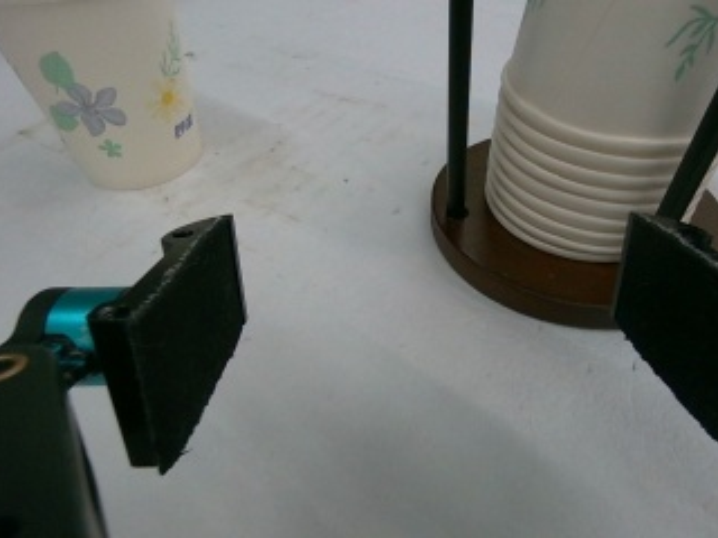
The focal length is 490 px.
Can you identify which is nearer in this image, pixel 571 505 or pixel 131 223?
pixel 571 505

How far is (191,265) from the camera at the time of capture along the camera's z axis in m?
0.08

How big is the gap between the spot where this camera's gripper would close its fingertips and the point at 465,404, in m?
0.04

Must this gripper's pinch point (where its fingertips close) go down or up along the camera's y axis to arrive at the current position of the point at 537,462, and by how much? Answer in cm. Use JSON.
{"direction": "down", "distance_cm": 4.3}

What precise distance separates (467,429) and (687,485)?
0.179 ft

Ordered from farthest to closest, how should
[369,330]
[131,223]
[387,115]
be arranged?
[387,115], [131,223], [369,330]

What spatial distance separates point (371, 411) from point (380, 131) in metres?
0.16

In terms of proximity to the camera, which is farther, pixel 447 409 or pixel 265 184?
pixel 265 184

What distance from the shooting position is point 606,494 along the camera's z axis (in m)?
0.11

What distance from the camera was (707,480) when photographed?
11.5cm

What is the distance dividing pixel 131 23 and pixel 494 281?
0.513 feet

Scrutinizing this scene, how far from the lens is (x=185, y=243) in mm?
87

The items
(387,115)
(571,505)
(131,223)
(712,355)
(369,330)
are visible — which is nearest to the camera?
(712,355)

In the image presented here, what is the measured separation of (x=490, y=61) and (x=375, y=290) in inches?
8.27

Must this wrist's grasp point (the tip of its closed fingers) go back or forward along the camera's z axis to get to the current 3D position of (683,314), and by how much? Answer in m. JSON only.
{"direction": "back", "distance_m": 0.033}

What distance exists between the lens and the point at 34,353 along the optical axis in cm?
6.5

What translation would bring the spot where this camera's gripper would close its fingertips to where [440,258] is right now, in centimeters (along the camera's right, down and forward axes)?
(1.4, -1.0, 6.5)

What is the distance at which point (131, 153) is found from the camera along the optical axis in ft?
0.68

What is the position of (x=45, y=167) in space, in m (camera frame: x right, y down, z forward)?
(-0.148, -0.048, 0.239)

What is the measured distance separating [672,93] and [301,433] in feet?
0.42

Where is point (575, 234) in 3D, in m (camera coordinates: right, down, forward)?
(0.068, -0.011, 0.148)

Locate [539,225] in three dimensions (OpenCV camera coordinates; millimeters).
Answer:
(58, -14, 154)

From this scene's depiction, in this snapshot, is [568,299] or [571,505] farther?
[568,299]

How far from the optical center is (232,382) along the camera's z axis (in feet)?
0.48

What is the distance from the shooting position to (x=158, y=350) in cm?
7.2

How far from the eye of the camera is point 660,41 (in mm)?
109

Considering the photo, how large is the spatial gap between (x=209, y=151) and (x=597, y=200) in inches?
7.07
